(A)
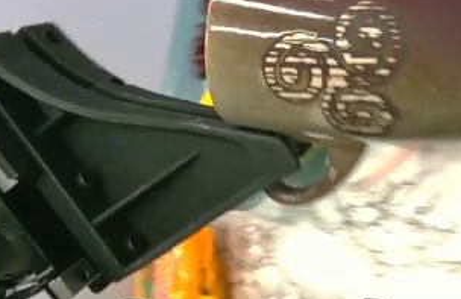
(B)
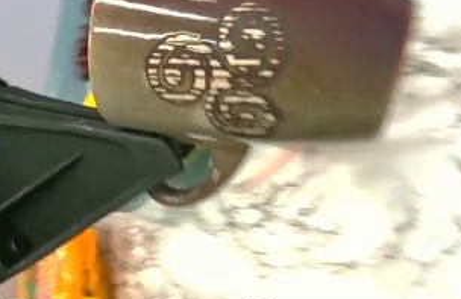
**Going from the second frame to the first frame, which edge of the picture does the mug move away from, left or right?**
left

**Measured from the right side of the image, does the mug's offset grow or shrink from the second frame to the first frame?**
shrink

